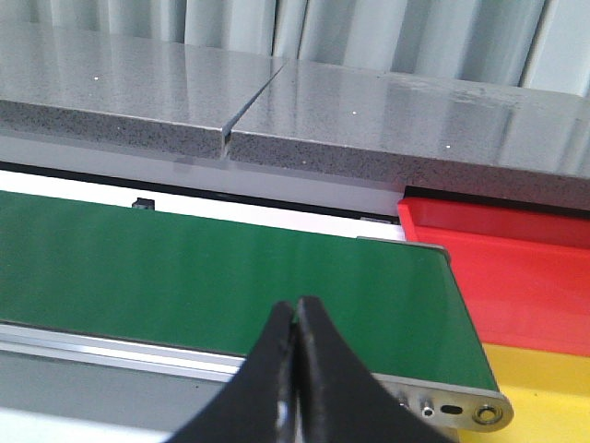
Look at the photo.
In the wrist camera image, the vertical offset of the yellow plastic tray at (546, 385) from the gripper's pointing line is 171 millimetres down.
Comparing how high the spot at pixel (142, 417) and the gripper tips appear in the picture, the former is lower.
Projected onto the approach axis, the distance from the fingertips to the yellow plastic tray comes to 178 millimetres.
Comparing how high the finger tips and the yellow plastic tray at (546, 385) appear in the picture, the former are higher.
